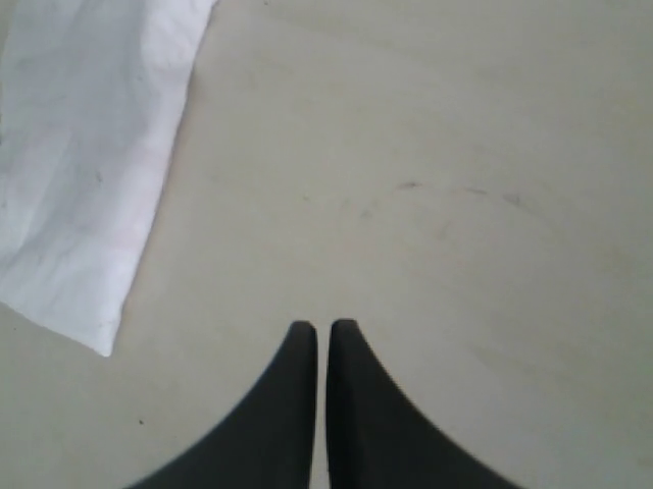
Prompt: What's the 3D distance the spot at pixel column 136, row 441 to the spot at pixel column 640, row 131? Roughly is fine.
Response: approximately 31 cm

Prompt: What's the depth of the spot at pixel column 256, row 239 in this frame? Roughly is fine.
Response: approximately 30 cm

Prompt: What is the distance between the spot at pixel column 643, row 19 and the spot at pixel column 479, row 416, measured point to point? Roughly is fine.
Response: approximately 18 cm

